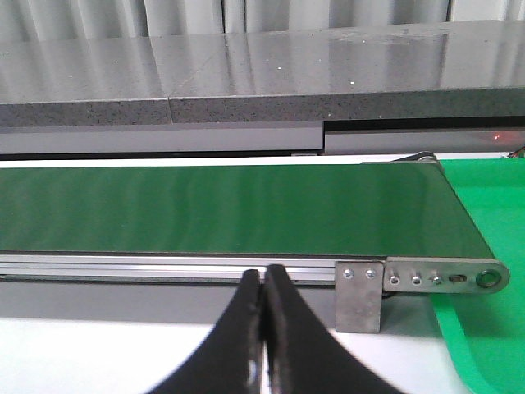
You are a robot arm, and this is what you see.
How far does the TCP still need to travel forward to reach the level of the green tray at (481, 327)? In the gripper's forward direction, the gap from the tips to the green tray at (481, 327) measures 0.155 meters.
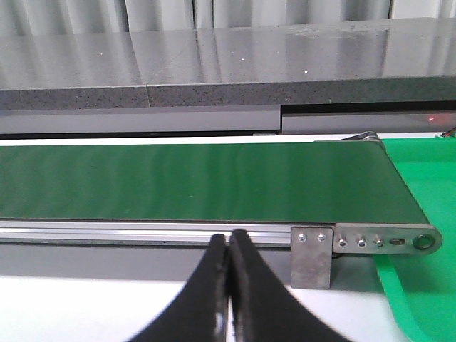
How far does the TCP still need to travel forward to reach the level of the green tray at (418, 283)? In the gripper's forward direction, the gap from the tips to the green tray at (418, 283) measures 0.157 meters.
